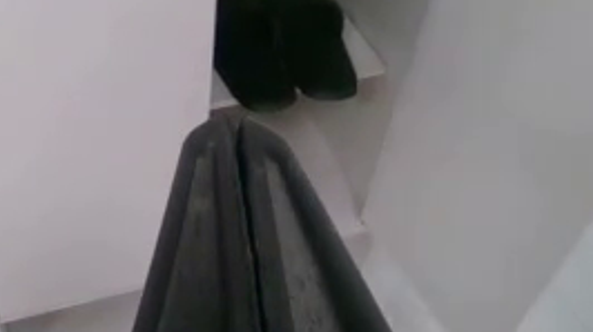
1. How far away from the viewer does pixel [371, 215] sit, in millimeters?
924 millimeters
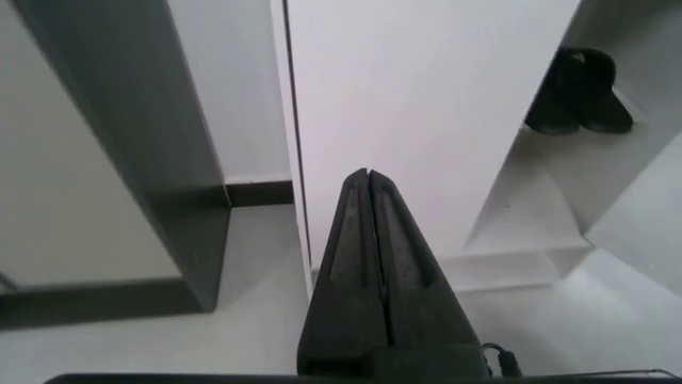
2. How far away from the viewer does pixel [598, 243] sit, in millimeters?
545 millimeters
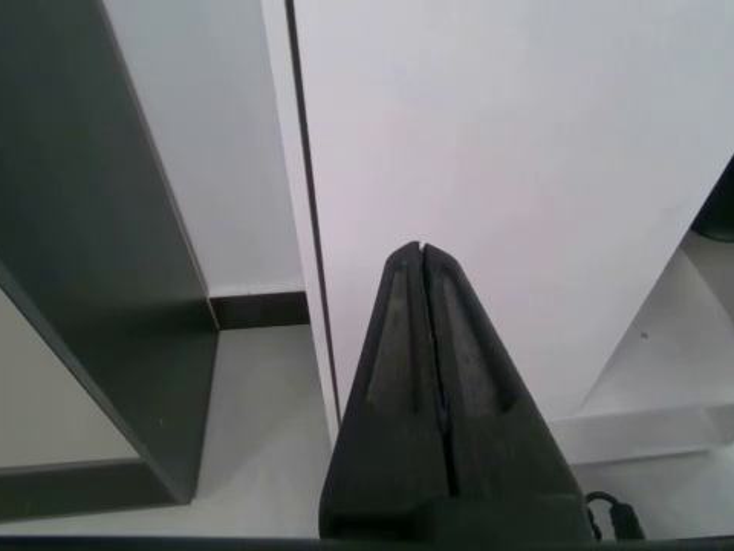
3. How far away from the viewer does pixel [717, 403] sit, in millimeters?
500 millimeters
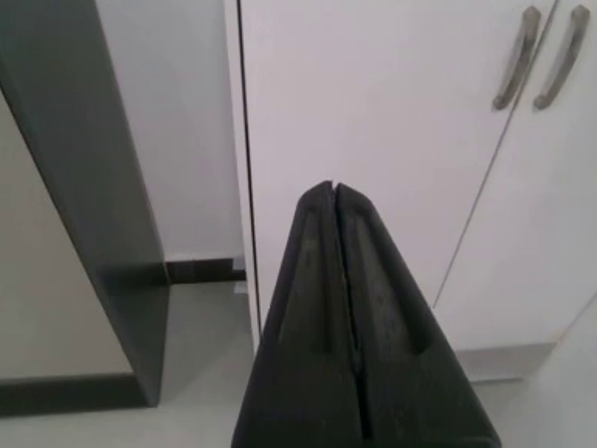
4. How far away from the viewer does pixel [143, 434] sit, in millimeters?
799 millimeters
